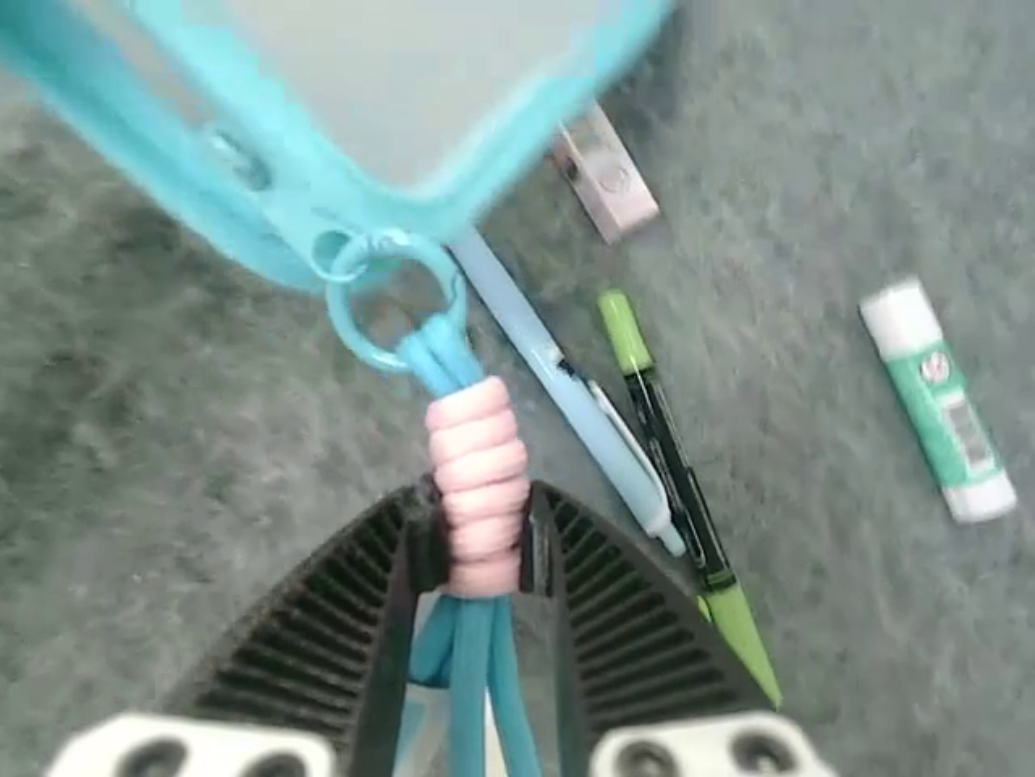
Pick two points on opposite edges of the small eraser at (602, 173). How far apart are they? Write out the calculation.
Actual size ≈ 2.1 cm
Endpoints: (574, 190), (630, 157)
Size in pixels = sqrt((630 - 574)^2 + (190 - 157)^2) = 65 px
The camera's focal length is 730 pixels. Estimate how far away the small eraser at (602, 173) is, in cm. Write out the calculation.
Distance from the camera = focal length * actual size / size in pixels = 730 * 2.1 / 65 = 23.6 cm
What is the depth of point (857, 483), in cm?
24.7
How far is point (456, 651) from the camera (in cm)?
13.0
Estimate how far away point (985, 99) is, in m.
0.285
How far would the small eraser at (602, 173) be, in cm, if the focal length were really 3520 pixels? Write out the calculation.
Distance from the camera = focal length * actual size / size in pixels = 3520 * 2.1 / 65 = 113.7 cm
